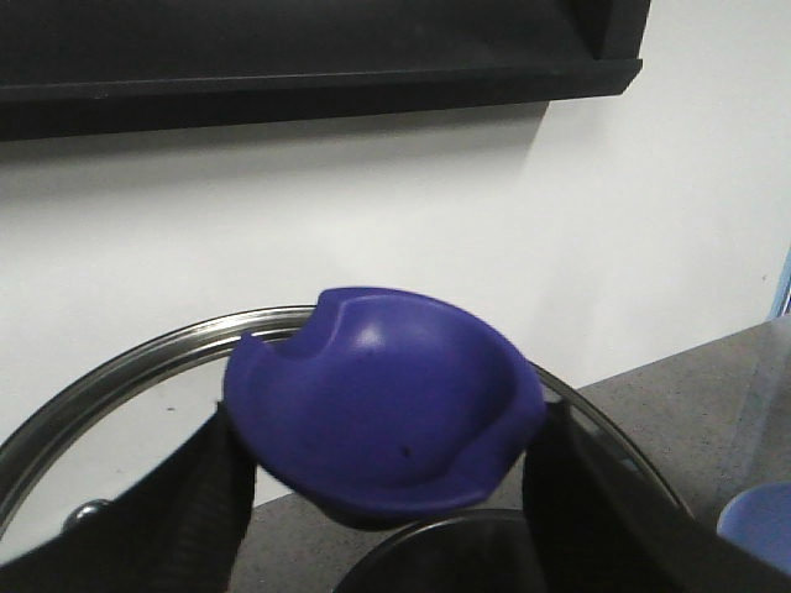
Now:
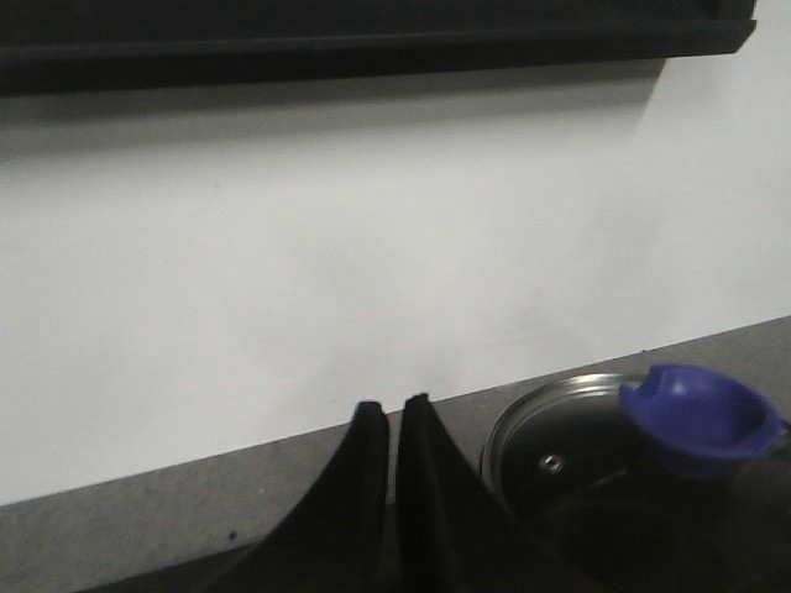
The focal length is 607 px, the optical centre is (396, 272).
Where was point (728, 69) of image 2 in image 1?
[618, 110]
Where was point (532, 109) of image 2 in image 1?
[404, 151]
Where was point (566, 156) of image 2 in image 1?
[446, 202]
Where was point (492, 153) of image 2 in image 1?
[361, 201]
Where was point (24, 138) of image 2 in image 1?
out of view
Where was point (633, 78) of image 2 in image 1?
[514, 120]
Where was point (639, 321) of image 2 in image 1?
hidden
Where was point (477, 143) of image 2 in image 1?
[342, 190]
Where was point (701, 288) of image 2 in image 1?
[594, 332]
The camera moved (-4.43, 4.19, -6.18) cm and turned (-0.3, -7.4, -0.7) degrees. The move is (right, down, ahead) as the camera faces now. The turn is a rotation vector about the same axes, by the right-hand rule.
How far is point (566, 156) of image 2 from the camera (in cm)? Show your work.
Match in image 1: (446, 202)
Lens distortion: small
Without the rotation = (446, 202) rotated by (0.3, 7.4, 0.7) degrees = (527, 198)
Disparity in y = 198 - 156 = 42 px
Pixels from centre = 198 - 272 = -74 px
Depth = (focal length · move down - pixels from centre · move ahead) / disparity = (607 · 4.19 - (-74) · (-6.18)) / 42 = (2543.33 - 457.32) / 42 = 2086.01 / 42 = 49.7 cm
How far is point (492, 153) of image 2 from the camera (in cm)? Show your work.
Match in image 1: (361, 201)
Lens distortion: small
Without the rotation = (361, 201) rotated by (0.3, 7.4, 0.7) degrees = (440, 198)
Disparity in x = 440 - 492 = -52 px
Pixels from centre = 440 - 396 = 44 px
Depth = (focal length · move right - pixels from centre · move ahead) / disparity = (607 · (-4.43) - 44 · (-6.18)) / (-52) = (-2689.01 - (-271.92)) / (-52) = -2417.09 / (-52) = 46.5 cm
